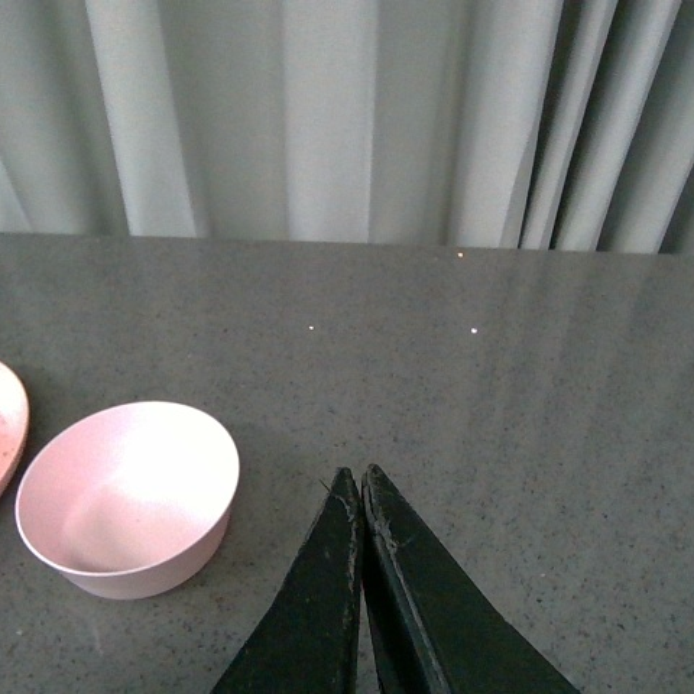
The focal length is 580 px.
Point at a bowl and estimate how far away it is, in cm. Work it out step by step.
Pixel: (125, 502)
Edge pixels: (73, 582), (190, 406)
Size in pixels = sqrt((190 - 73)^2 + (582 - 406)^2) = 211 px
Physical size: about 12.1 cm
Depth = focal length * physical size / size in pixels = 580 * 12.1 / 211 = 33.3 cm
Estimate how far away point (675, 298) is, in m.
0.562
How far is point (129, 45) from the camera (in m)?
0.533
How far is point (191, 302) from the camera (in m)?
0.551
